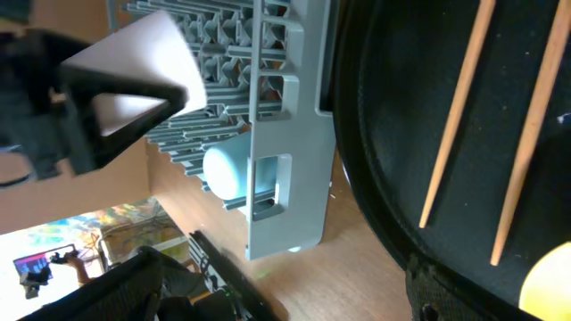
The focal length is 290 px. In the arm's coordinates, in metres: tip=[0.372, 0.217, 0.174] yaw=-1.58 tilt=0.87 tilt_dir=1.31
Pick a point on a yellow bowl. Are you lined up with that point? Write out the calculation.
Yellow bowl: at (546, 289)
Where the gripper would land if lowered straight down: (469, 171)
Offset right in the image ≈ 0.053 m
Offset up in the image ≈ -0.048 m
Image right, in the arm's axes = (cos(yaw), sin(yaw)) = (cos(-1.58), sin(-1.58)) = (-0.009, -1.000)
Image up, in the arm's axes = (-sin(yaw), cos(yaw)) = (1.000, -0.009)
Move = offset right × image right + offset up × image up = 0.053 × (-0.009, -1.000) + (-0.048) × (1.000, -0.009) = (-0.048, -0.053) m
Goal = tip + move = (0.372, 0.217) + (-0.048, -0.053) = (0.324, 0.164) m
Length of the move = √((-0.048)² + (-0.053)²) = 0.072 m
Lined up (within 0.02 m)? 0.072 ≥ 0.02, so no
